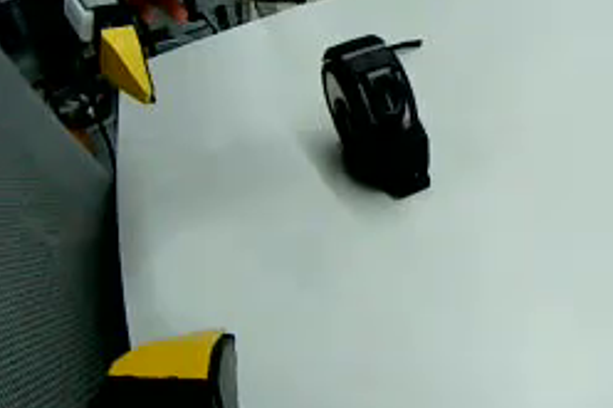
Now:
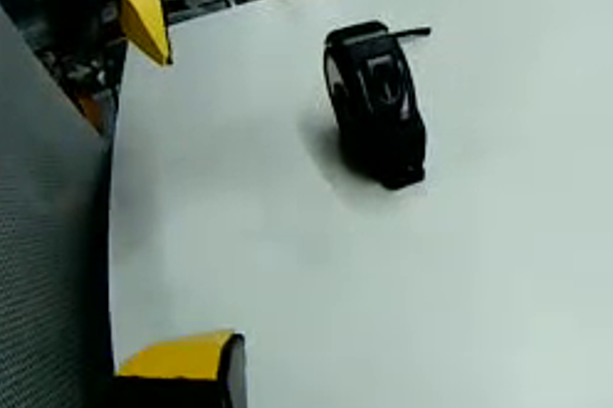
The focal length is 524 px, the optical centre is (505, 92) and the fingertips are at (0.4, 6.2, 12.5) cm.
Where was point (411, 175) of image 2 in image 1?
[417, 182]
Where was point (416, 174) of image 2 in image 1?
[421, 181]
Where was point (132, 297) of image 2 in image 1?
[144, 319]
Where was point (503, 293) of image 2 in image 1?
[513, 289]
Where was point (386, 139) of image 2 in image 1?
[390, 149]
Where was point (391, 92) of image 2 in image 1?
[393, 103]
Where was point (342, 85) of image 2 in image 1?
[343, 99]
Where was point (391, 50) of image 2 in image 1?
[390, 62]
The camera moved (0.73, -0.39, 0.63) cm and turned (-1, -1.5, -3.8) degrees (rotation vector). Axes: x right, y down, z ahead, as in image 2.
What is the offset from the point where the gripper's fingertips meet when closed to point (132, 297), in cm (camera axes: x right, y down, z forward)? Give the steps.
Match in image 1: (144, 319)
Lens distortion: too large to triangulate
Depth by eye ≈ 22.6 cm
Right of the camera ≈ -21.3 cm
Down from the camera ≈ 11.7 cm
From the fingertips = (right, down, depth) - fingertips = (-21.3, 11.7, 22.6) - (0.4, 6.2, 12.5) = (-21.7, 5.5, 10.1) cm
Between the fingers? no
